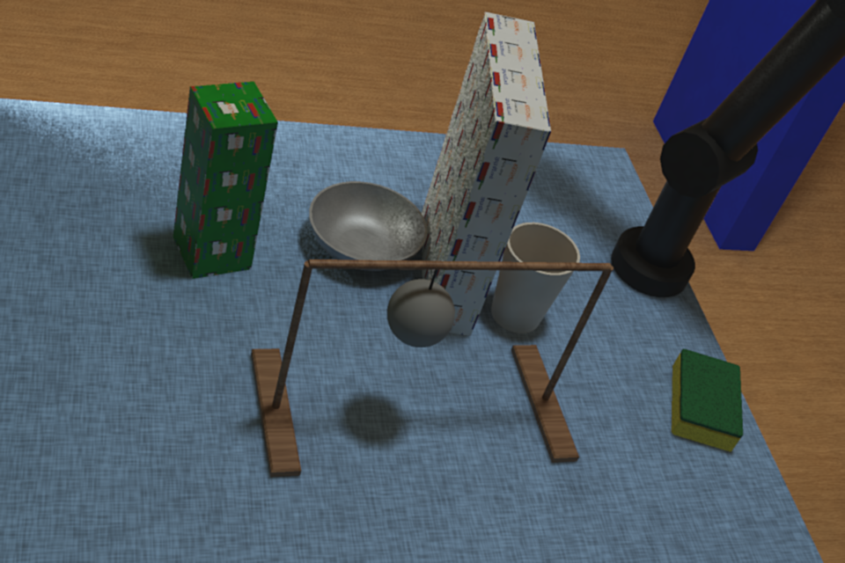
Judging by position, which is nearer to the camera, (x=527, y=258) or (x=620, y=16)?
(x=527, y=258)

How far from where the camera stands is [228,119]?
1.128 metres

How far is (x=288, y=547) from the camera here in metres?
1.042

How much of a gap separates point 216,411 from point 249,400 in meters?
0.038

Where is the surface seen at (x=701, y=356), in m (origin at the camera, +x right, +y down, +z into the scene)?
(0.330, 0.089, 1.318)

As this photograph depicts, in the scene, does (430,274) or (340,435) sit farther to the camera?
(430,274)

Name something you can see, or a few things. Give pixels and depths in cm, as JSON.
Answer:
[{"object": "box", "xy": [223, 177], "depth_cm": 116.5}]

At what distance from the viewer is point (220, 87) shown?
1.162 meters

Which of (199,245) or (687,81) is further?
(687,81)

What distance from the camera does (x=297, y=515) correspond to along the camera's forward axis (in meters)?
1.070

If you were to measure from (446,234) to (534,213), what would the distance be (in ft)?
0.936

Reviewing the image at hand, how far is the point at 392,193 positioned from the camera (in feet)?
4.543

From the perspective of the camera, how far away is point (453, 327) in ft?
4.222

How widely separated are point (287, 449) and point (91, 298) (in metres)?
0.285

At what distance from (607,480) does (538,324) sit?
21.8 centimetres

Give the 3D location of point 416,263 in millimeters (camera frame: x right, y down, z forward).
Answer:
(-5, -17, 1032)

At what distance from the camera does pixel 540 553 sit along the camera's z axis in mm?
1104

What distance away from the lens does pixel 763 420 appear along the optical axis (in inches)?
96.66
